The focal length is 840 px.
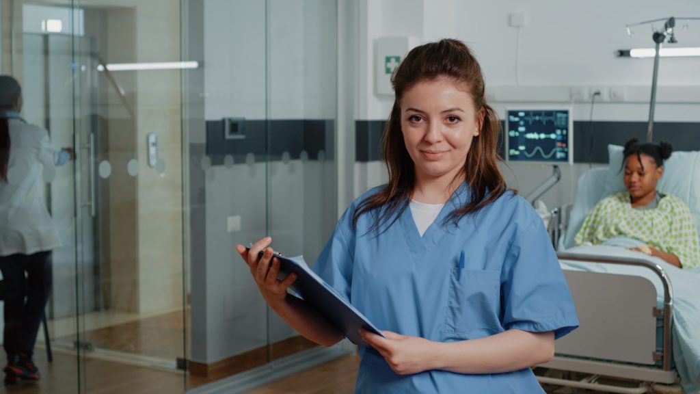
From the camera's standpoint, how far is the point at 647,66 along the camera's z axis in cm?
436

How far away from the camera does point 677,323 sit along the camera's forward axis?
3.03 metres

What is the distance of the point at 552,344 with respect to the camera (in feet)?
4.59

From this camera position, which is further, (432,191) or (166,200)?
(166,200)

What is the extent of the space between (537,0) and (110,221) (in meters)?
2.70

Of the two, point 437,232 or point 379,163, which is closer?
point 437,232

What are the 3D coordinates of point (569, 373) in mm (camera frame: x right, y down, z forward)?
(964, 775, 3691)

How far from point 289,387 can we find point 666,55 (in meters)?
2.52

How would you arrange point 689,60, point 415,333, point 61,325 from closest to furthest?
point 415,333
point 61,325
point 689,60

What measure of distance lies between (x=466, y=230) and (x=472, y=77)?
0.26m

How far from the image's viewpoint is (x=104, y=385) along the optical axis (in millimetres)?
3201

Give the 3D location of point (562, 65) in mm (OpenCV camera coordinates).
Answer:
(1157, -717, 4590)

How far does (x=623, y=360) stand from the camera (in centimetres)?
306

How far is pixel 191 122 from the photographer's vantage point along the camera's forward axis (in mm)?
3605

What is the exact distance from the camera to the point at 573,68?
4555 millimetres

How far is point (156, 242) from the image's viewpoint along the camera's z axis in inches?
136

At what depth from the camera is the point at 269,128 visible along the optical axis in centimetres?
408

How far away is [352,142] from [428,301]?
320 centimetres

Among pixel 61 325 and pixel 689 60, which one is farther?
pixel 689 60

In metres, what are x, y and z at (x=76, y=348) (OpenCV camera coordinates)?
(-1.00, 0.55, 3.07)

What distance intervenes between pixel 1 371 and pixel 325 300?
1.95m

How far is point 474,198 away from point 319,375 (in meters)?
2.91

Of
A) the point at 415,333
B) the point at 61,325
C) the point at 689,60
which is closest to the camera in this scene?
the point at 415,333
